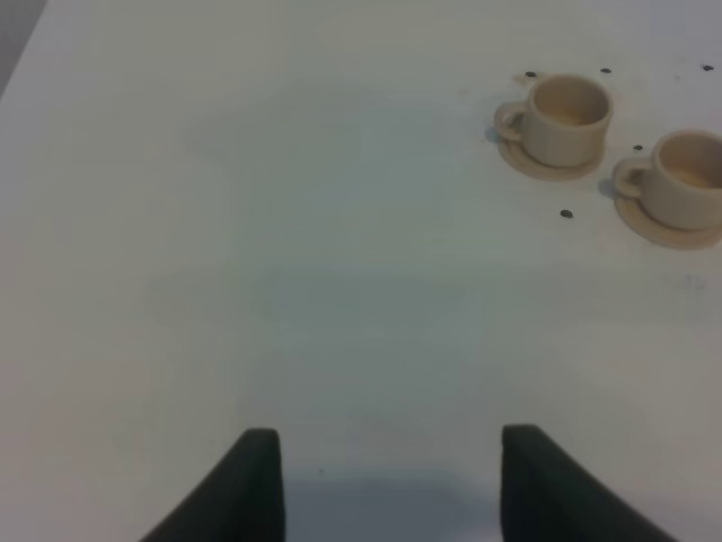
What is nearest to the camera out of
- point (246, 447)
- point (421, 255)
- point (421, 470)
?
point (246, 447)

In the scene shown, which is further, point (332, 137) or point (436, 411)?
point (332, 137)

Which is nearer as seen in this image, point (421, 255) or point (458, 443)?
point (458, 443)

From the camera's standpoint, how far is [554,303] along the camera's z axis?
24.0cm

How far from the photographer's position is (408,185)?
27.3 cm

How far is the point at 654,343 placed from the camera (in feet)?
0.76

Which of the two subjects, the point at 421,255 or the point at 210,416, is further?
the point at 421,255

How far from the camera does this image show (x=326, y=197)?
26.9cm

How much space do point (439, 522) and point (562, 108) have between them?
6.98 inches

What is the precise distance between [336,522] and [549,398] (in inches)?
3.04

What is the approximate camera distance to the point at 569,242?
0.842ft

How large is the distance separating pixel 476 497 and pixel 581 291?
8.6 cm

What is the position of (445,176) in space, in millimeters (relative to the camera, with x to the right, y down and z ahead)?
(31, -40, 276)

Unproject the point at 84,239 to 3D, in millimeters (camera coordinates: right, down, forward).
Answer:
(-104, -13, 254)

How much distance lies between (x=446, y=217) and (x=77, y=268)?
0.14m

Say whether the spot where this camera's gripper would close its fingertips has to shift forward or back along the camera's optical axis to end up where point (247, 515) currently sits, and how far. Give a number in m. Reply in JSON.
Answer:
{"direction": "back", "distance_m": 0.029}

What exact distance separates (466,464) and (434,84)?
0.18 m

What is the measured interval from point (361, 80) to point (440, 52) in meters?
0.04

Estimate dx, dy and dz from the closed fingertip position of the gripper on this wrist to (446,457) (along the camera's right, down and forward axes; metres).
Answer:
(0.020, 0.025, 0.082)

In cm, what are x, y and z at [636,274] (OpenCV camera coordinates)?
(9.7, 0.0, 24.8)

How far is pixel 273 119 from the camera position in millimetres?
295

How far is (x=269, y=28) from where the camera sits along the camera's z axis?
0.33 m

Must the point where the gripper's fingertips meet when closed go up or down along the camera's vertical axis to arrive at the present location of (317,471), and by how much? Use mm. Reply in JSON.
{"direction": "down", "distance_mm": 28}

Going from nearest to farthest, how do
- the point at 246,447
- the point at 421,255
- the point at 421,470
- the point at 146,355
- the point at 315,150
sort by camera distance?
the point at 246,447
the point at 421,470
the point at 146,355
the point at 421,255
the point at 315,150

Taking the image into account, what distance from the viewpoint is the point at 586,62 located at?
1.042 feet

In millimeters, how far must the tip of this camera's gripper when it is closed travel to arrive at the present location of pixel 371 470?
84

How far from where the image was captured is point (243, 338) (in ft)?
0.76
